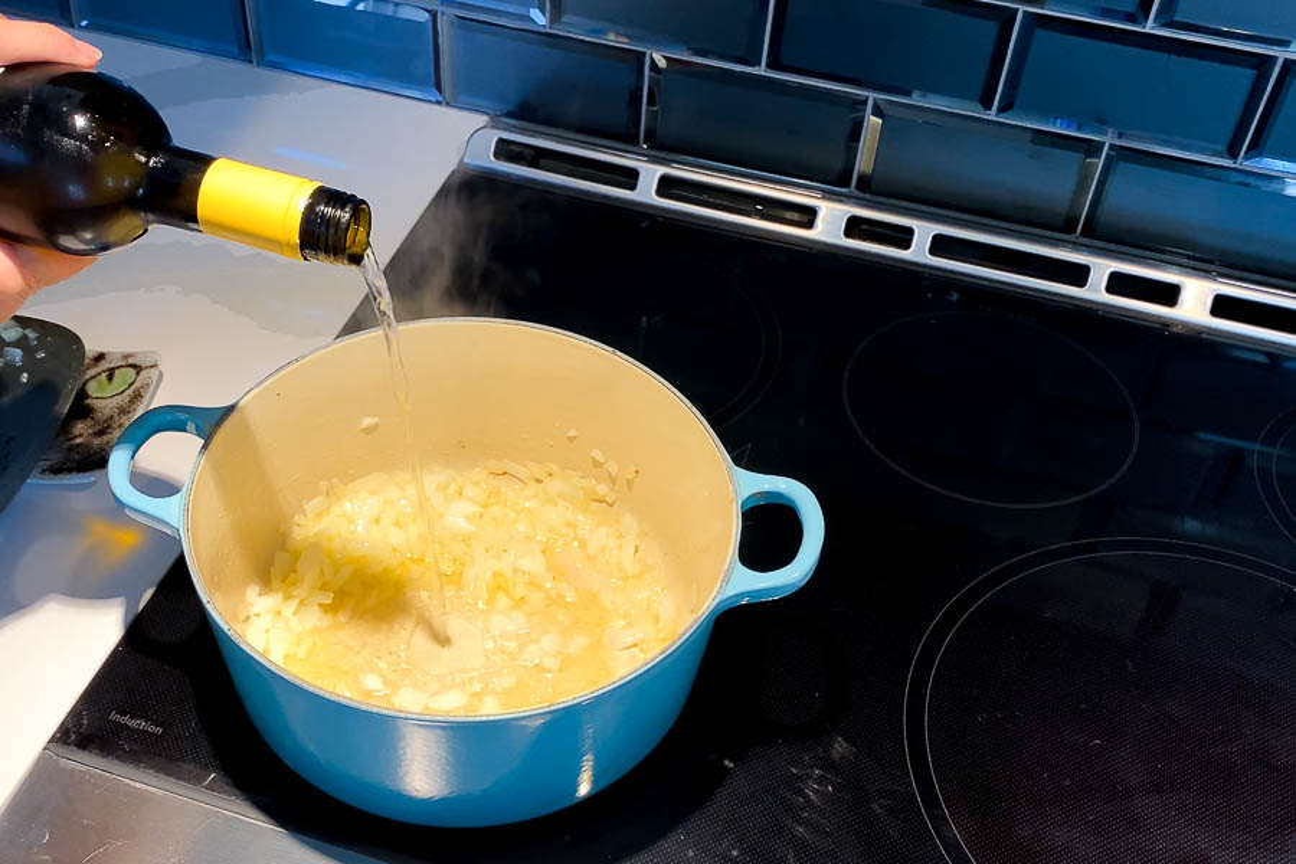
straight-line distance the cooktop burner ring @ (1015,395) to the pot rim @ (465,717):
0.407 m.
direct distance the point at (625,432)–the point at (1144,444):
0.281 m.
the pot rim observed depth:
0.696 m.
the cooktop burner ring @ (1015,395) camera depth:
0.971 m.
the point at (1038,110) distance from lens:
0.982 m.
